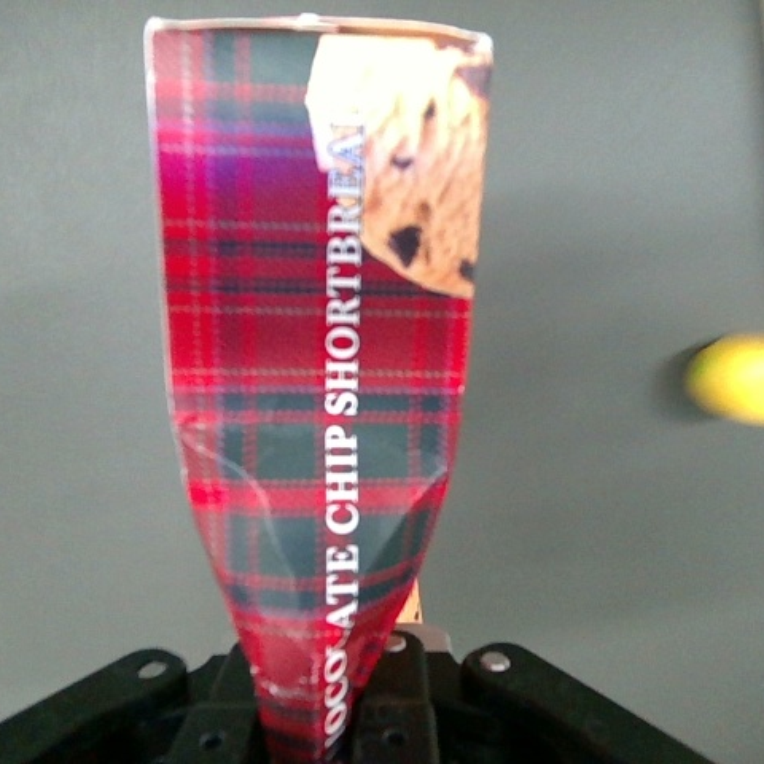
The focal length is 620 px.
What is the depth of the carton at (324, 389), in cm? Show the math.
Real size ≈ 3.8 cm
Edges: (169, 389), (463, 389)
Apparent size = 463 − 169 = 294 px
Distance from the camera = focal length × real size / apparent size = 620 × 3.8 / 294 = 8.0 cm
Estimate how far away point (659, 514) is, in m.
0.423
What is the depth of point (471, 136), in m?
0.075
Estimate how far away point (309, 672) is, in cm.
8.4
